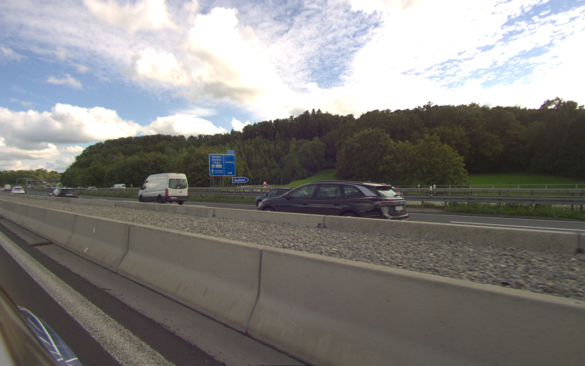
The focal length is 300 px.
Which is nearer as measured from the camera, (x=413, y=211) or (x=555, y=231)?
(x=555, y=231)

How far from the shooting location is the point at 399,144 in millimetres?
40788

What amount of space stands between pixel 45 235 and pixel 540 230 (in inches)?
458

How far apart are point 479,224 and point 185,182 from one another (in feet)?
69.1

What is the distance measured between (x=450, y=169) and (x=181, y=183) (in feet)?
98.3

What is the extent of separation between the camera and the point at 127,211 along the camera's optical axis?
10072 mm

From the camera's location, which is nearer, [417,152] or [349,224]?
[349,224]

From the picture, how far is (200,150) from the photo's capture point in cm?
7801

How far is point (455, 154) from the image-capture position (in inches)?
1466

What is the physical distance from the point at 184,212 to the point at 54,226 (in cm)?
397

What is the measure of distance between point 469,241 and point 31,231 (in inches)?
512

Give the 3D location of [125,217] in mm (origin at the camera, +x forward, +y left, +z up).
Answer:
(8362, 4466, -938)

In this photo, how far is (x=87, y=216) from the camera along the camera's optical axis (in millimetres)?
8494

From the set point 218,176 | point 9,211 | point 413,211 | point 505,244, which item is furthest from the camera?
point 218,176

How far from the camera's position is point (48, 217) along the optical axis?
9.53 metres

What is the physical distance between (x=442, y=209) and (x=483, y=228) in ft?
8.20

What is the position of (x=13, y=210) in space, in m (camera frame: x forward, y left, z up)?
(14.64, 13.21, -1.34)

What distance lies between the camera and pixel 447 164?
37.1 m

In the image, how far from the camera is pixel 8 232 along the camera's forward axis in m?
10.6

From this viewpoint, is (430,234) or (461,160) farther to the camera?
(461,160)

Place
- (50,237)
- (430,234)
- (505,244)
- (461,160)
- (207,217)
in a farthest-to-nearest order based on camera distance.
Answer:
(461,160), (50,237), (207,217), (430,234), (505,244)

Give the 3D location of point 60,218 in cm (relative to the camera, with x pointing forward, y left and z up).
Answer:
(866, 649, -102)

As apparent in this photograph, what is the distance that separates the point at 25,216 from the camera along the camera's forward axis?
1243cm
